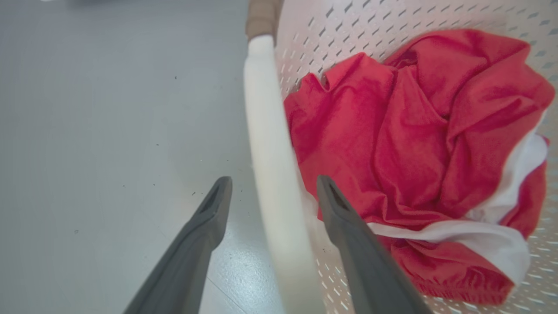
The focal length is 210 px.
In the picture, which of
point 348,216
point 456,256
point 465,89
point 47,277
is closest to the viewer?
point 348,216

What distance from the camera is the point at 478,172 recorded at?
137 mm

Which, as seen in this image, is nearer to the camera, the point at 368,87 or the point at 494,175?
the point at 494,175

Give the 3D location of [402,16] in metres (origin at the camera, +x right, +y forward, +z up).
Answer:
(0.086, 0.142, 0.092)

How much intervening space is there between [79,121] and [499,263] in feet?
1.132

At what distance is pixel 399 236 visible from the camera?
6.13 inches

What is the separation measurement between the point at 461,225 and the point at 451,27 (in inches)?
5.89

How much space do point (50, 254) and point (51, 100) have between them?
0.150 m

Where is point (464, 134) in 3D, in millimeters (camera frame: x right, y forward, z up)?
(133, 147, 11)

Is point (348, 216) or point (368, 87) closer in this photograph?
point (348, 216)

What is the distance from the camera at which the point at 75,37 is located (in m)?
0.198

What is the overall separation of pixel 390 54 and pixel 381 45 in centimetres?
2.0

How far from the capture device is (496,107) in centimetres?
13.7

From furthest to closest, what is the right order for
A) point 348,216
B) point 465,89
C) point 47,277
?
point 47,277 → point 465,89 → point 348,216

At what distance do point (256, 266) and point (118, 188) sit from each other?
15.3cm

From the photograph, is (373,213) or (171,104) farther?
(171,104)

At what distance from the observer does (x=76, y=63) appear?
0.198 m

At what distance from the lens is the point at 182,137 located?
8.08 inches

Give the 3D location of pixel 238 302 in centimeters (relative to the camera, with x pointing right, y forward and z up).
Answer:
(-3.9, 20.5, -15.0)

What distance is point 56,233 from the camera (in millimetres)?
193

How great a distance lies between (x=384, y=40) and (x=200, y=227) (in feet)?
0.596

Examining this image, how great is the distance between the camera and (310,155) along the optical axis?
7.41 inches

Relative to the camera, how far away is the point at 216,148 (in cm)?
20.7
